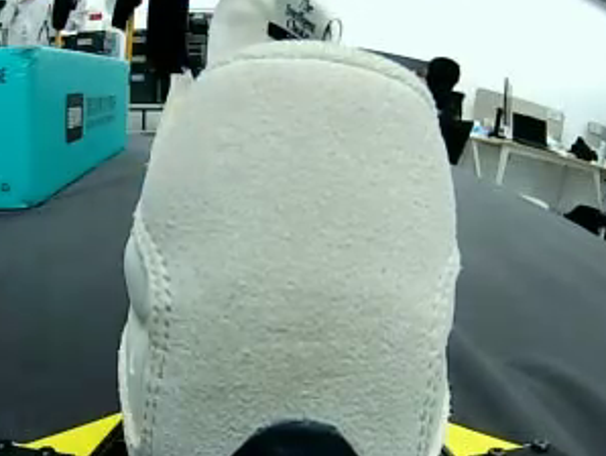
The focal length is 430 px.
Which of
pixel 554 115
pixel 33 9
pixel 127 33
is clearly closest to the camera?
pixel 127 33

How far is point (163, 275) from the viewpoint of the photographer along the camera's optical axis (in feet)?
0.21

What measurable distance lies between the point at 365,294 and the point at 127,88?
0.72 meters

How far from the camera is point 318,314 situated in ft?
0.21

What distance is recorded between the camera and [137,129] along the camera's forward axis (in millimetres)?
3104

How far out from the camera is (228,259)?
64 mm

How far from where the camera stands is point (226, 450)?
0.206 feet

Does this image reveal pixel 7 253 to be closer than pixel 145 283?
No

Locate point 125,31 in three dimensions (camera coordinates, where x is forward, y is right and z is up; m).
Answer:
(1.886, -0.880, 1.014)

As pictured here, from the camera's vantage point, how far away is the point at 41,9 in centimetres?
259.5

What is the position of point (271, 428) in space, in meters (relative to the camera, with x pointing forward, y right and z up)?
(0.062, -0.005, -0.031)

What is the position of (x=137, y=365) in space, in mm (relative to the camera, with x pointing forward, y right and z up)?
(68, -29, -24)

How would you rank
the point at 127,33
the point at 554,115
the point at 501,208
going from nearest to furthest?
the point at 501,208 → the point at 127,33 → the point at 554,115

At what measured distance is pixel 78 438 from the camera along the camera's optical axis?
0.275ft

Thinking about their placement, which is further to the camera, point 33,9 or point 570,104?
point 570,104

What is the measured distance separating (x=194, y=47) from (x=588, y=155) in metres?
3.31

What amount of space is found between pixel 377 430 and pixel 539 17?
4.23 meters

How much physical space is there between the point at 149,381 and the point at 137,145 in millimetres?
746

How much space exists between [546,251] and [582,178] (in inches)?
155.59

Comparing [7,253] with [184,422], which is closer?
[184,422]

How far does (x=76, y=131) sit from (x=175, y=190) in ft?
1.53

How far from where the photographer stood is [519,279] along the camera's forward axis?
0.31 m

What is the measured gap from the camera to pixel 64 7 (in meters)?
2.01
